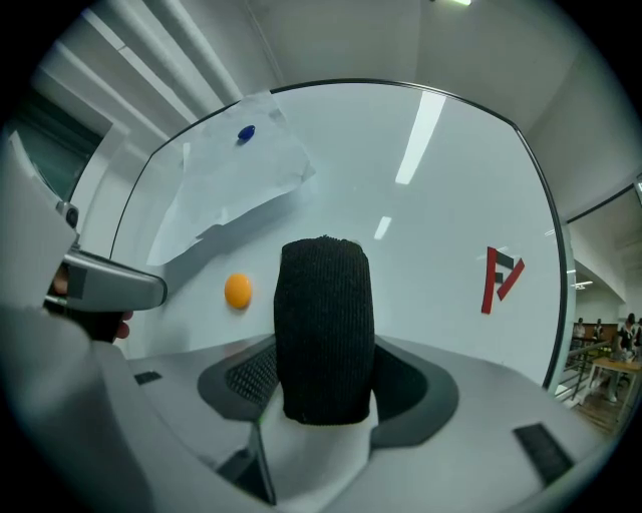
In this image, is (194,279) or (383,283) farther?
(194,279)

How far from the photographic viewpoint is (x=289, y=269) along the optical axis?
0.320 ft

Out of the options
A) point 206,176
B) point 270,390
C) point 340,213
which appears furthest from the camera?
point 206,176

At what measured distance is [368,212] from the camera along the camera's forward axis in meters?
0.119

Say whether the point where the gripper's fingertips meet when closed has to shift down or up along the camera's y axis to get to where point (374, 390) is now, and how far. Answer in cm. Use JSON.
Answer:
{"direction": "down", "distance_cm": 3.4}

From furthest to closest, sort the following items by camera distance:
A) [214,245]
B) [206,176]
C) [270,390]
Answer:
[206,176], [214,245], [270,390]

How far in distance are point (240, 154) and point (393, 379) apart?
0.276 meters

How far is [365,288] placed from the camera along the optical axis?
0.090m

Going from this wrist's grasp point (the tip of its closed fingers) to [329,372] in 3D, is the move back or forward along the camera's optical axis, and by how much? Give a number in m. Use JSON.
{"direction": "back", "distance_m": 0.033}

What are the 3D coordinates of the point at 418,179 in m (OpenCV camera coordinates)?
(0.088, -0.073, 0.117)

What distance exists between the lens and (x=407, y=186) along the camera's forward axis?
0.385ft

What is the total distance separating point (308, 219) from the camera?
0.420 feet

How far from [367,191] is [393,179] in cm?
2.8

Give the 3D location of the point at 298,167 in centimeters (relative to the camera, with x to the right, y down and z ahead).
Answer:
(-2.2, -8.0, 12.0)

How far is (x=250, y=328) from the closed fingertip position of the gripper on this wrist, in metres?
0.059

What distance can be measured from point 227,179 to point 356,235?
0.170 metres

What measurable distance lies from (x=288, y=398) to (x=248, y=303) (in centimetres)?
8.2

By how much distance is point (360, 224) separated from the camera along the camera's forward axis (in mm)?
118

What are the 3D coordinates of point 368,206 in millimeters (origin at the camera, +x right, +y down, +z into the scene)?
(38, -44, 120)

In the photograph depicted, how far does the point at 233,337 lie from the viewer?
120 mm

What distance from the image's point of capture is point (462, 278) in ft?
0.308

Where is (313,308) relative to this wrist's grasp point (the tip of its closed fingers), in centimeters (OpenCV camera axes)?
(0.1, -2.5, -2.2)

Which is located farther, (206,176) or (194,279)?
(206,176)

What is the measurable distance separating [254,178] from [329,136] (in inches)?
3.86

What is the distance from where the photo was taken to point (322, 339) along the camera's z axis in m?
0.078

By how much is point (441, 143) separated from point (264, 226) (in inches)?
8.46

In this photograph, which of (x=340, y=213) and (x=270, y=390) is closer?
(x=270, y=390)
